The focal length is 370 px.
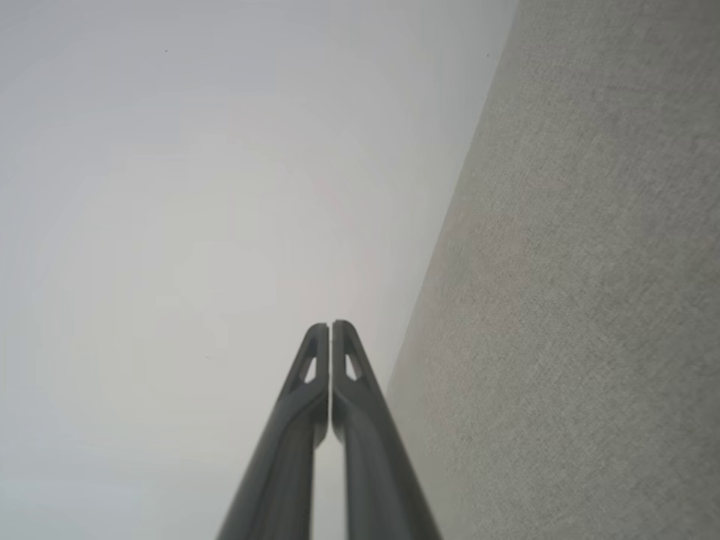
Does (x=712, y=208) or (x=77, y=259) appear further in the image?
(x=77, y=259)

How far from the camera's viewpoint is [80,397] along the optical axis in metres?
0.601

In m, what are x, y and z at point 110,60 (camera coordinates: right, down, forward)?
(-0.300, -0.253, 0.412)

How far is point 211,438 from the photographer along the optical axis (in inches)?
27.41

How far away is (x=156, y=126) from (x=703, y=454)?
561 millimetres

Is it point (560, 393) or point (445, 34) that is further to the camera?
point (445, 34)

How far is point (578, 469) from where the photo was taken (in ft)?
0.629

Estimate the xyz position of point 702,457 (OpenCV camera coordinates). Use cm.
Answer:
(12.3, 6.8, 14.0)

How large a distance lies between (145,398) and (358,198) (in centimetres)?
51.6

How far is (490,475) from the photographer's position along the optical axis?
0.265m

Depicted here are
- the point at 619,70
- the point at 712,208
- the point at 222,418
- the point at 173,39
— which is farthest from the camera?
the point at 222,418

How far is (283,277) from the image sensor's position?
574 mm

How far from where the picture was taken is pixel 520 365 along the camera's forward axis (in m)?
0.244

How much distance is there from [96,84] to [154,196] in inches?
5.94

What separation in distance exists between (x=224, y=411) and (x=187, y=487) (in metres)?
0.226

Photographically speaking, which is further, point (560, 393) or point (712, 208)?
point (560, 393)

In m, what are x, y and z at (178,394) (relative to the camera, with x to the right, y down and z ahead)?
(-0.328, 0.225, 0.640)

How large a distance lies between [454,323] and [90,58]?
0.512m

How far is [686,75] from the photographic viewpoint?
0.158m

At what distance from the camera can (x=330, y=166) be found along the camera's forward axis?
1.697 ft

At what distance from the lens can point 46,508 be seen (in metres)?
0.689

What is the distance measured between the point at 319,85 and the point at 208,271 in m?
0.312

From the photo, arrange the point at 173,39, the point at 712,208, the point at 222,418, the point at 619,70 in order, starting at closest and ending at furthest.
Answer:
the point at 712,208 < the point at 619,70 < the point at 173,39 < the point at 222,418
